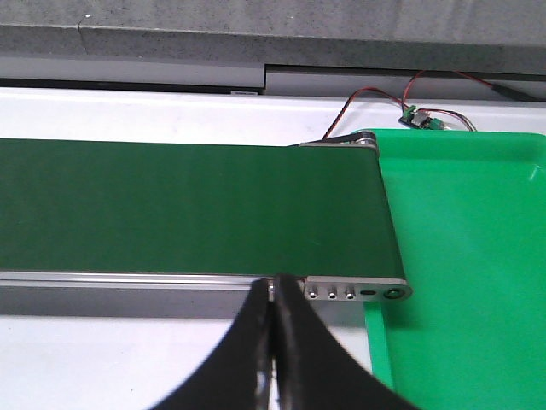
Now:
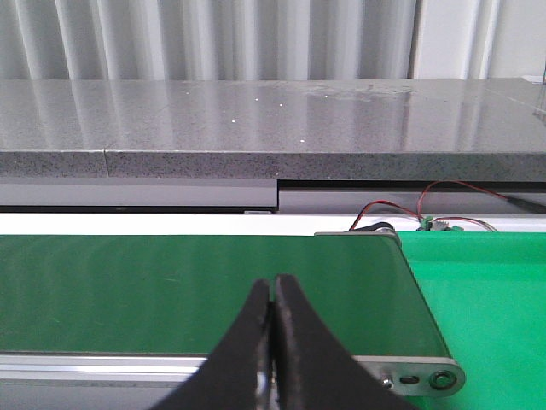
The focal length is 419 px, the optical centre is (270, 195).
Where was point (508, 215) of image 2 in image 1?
[489, 103]
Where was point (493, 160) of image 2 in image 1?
[486, 51]
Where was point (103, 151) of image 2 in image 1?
[77, 27]
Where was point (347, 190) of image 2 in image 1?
[336, 74]
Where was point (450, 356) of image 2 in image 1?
[404, 275]
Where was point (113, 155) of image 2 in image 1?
[88, 32]
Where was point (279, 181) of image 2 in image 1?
[266, 65]
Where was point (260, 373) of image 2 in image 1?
on the gripper
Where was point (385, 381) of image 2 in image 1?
[348, 293]
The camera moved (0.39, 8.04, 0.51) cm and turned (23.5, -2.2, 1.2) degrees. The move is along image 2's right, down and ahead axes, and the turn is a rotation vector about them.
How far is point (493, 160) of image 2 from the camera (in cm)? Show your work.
In image 1: (486, 51)
Lens distortion: small
Without the rotation = (486, 51) rotated by (-23.5, 2.2, -1.2) degrees = (493, 223)
Parallax in y = 223 − 160 = 63 px
Pixels from centre = 223 − 195 = 28 px
Depth = (focal length × move down − pixels from centre × move ahead) ÷ parallax = (419 × 8.04 − 28 × 0.51) ÷ 63 = (3368.76 − 14.28) ÷ 63 = 3354.48 ÷ 63 = 53.2 cm
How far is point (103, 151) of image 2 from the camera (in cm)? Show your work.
In image 1: (77, 27)
Lens distortion: small
Without the rotation = (77, 27) rotated by (-23.5, 2.2, -1.2) degrees = (107, 212)
Parallax in y = 212 − 151 = 61 px
Pixels from centre = 212 − 195 = 17 px
Depth = (focal length × move down − pixels from centre × move ahead) ÷ parallax = (419 × 8.04 − 17 × 0.51) ÷ 61 = (3368.76 − 8.67) ÷ 61 = 3360.09 ÷ 61 = 55.1 cm
